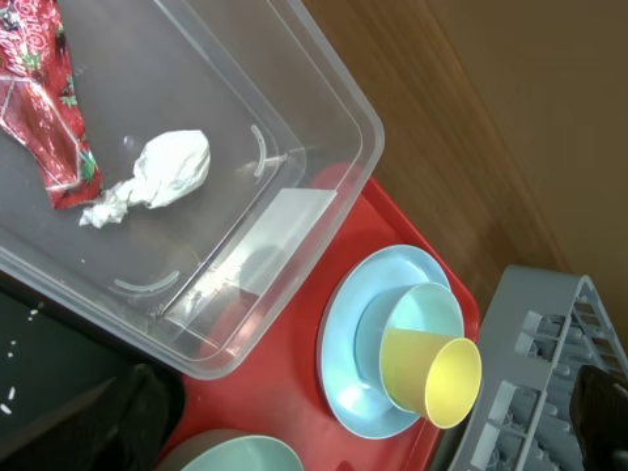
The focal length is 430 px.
Q: Is the blue plate located at column 401, row 266 within a radius of 20 cm around the gripper fingertips?
Options: Yes | No
A: No
Q: What move in the plane at right angles to the fingers makes the tool tip face the crinkled red printed wrapper head-on?
Options: right by 18.2 cm, then down by 6.4 cm | left by 18.2 cm, then down by 6.4 cm | left by 18.2 cm, then up by 6.4 cm | right by 18.2 cm, then up by 6.4 cm
A: left by 18.2 cm, then up by 6.4 cm
Q: In order to align with the yellow cup, should the arm translate left or right?
Options: left | right
A: right
